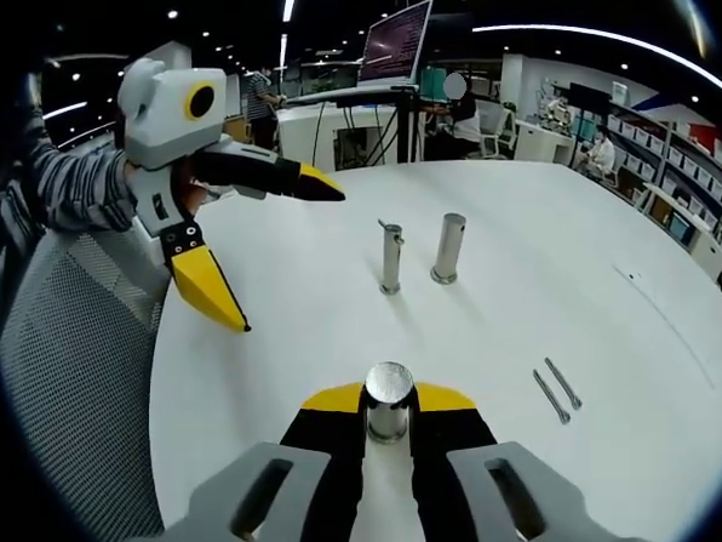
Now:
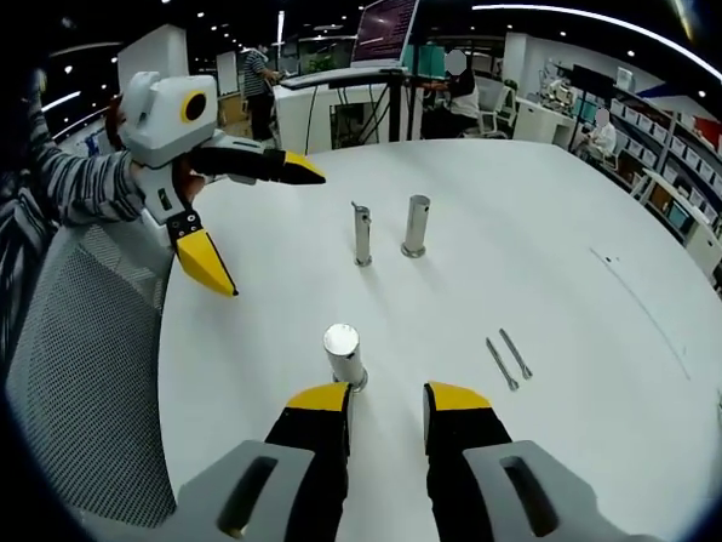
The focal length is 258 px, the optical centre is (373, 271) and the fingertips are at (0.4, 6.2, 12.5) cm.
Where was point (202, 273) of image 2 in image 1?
[204, 300]
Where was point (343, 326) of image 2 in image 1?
[389, 367]
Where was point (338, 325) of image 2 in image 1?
[382, 366]
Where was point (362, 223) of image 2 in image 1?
[393, 244]
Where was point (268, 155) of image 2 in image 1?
[281, 166]
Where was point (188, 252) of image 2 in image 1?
[185, 273]
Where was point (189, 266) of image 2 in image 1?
[187, 290]
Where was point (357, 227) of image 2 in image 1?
[386, 249]
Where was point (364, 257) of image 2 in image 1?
[391, 284]
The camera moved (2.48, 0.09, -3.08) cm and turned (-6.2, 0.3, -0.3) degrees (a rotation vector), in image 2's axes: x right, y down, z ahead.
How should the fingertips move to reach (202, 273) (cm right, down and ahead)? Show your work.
Match in image 1: (204, 300)
Lens distortion: too large to triangulate
Estimated depth: about 15.0 cm
Right of the camera: about -11.9 cm
Down from the camera: about 0.2 cm
From the fingertips = (right, down, depth) - fingertips = (-11.9, 0.2, 15.0) - (0.4, 6.2, 12.5) = (-12.3, -6.0, 2.5) cm
Between the fingers? no
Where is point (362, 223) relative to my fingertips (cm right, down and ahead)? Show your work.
Match in image 1: (393, 244)
Lens distortion: small
Without the rotation = (393, 244) rotated by (6.2, -0.3, 0.3) degrees = (392, 215)
Parallax in x = 392 - 362 = 30 px
Pixels from centre = 392 - 373 = 19 px
Depth = (focal length * move right - pixels from centre * move ahead) / parallax = (258 * 2.48 - 19 * (-3.08)) / 30 = (639.84 - (-58.52)) / 30 = 698.36 / 30 = 23.3 cm
Right of the camera = (x - centre x) * depth / focal length = (362 - 373) * 23.3 / 258 = -1.0 cm
Down from the camera = (y - centre y) * depth / focal length = (223 - 271) * 23.3 / 258 = -4.3 cm
From the fingertips = (right, down, depth) - fingertips = (-1.0, -4.3, 23.3) - (0.4, 6.2, 12.5) = (-1.4, -10.5, 10.8) cm
Between the fingers? no
